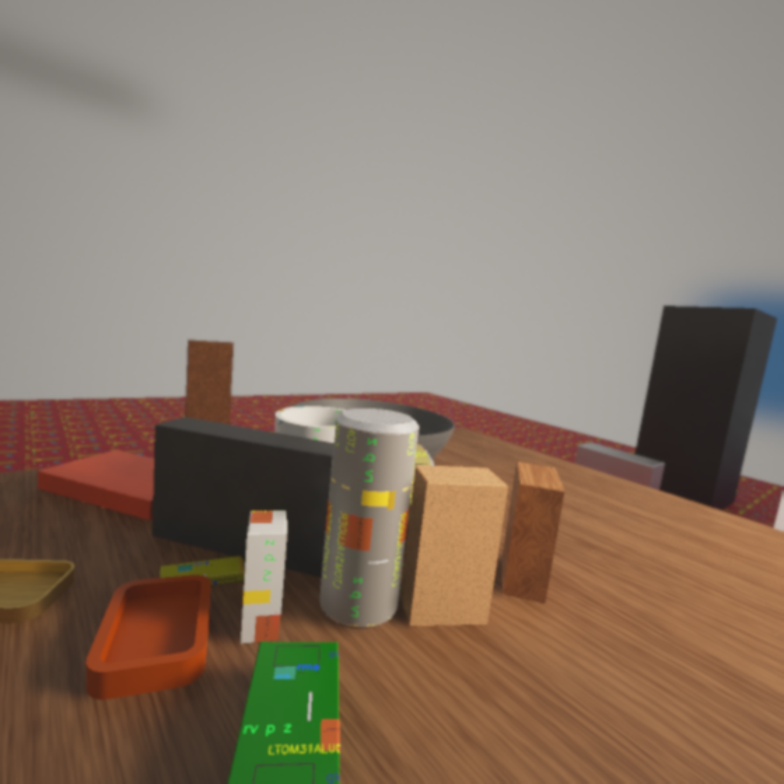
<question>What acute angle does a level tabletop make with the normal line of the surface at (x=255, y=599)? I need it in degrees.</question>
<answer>0</answer>
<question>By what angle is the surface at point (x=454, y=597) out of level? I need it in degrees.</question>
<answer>90</answer>
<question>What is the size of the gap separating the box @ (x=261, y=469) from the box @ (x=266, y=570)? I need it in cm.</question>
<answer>4</answer>
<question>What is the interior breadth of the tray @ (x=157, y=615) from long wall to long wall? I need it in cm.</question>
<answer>4</answer>
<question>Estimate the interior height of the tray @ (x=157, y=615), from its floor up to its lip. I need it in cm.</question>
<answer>1</answer>
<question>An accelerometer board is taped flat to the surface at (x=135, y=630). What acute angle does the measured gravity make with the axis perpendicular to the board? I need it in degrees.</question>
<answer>0</answer>
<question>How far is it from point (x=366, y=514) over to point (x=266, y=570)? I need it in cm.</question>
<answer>6</answer>
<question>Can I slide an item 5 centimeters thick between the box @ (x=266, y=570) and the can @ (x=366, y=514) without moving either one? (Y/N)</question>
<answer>N</answer>
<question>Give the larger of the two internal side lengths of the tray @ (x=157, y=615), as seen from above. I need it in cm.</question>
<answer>7</answer>
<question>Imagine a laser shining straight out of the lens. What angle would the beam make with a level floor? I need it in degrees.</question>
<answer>9</answer>
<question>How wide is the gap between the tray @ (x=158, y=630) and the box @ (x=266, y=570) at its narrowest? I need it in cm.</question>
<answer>2</answer>
